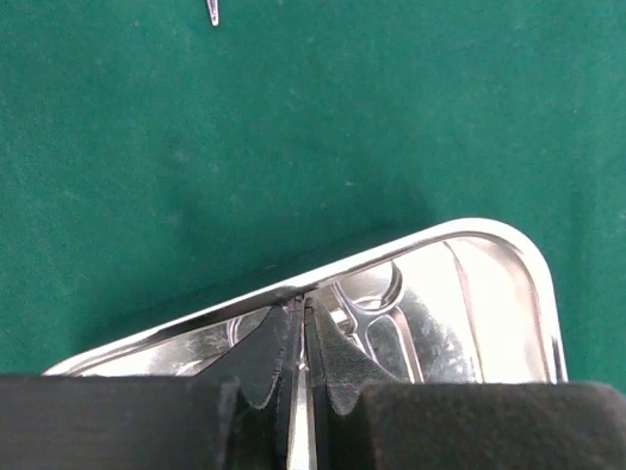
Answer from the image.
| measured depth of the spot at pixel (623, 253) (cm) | 19.6 |
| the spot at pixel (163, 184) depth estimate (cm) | 15.0 |
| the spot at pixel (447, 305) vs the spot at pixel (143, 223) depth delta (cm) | 3.1 |
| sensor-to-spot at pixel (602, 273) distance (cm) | 19.5 |
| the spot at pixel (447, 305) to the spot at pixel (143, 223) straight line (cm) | 11.6 |
